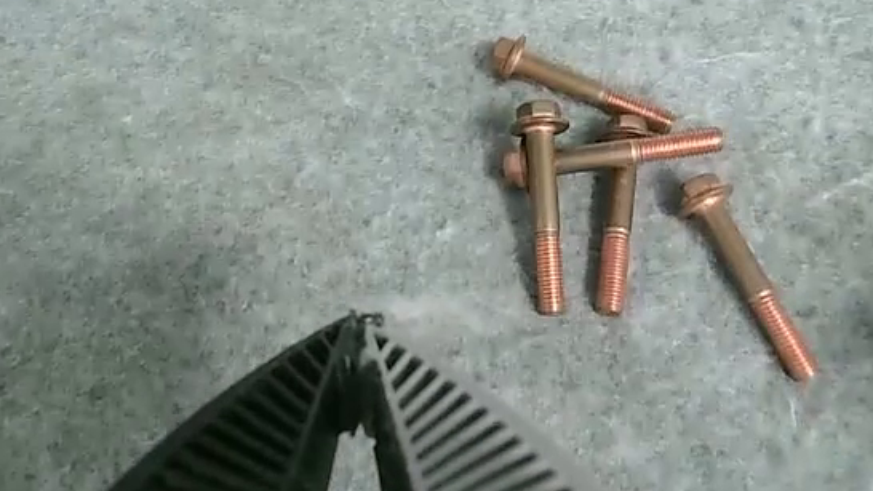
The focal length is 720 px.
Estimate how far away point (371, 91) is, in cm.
29.4
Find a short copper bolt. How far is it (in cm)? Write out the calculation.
Location: (541, 119)
Edge pixels: (539, 101), (539, 312)
Size in pixels = 312 - 101 = 211 px
Physical size ≈ 7.4 cm
Depth = focal length · physical size / size in pixels = 720 · 7.4 / 211 = 25.3 cm
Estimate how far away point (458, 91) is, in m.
0.29
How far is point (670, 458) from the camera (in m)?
0.23
